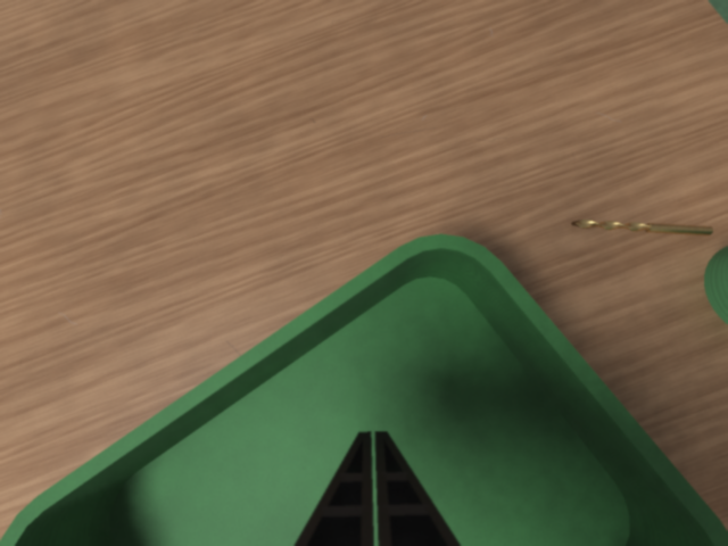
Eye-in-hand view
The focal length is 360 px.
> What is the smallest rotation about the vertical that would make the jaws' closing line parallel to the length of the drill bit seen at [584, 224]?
Roughly 7°.
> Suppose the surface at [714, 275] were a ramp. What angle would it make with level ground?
Roughly 90°.
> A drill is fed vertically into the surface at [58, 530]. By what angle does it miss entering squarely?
Roughly 89°.
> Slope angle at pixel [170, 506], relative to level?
Roughly 0°.
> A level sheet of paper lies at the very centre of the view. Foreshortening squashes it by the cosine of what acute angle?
Roughly 15°.
